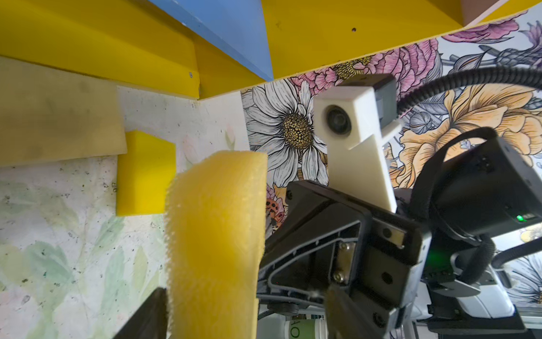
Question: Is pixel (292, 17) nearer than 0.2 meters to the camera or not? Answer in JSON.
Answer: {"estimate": false}

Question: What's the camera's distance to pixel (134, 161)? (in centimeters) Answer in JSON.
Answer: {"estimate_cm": 25.2}

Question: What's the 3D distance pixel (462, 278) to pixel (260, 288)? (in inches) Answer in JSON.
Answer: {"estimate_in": 8.0}

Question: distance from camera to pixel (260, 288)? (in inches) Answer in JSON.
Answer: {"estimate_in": 5.5}

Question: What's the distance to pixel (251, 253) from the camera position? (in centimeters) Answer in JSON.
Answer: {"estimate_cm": 9.2}

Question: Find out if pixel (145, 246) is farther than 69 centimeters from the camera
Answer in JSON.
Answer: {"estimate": false}

